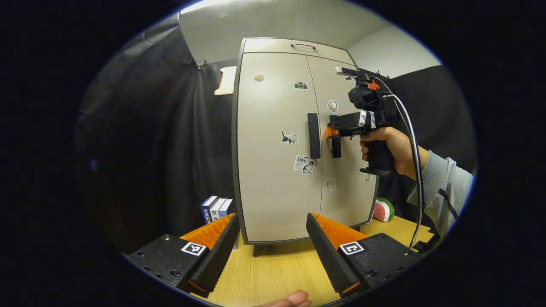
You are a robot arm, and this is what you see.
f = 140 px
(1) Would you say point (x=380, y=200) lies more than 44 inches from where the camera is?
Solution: No.
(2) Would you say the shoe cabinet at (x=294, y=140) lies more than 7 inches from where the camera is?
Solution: Yes.
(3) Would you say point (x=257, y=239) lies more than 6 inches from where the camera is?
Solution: Yes.
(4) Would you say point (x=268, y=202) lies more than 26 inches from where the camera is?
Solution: No.
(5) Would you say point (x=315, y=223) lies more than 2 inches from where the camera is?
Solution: Yes.
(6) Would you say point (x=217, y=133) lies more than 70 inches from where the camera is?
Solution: No.
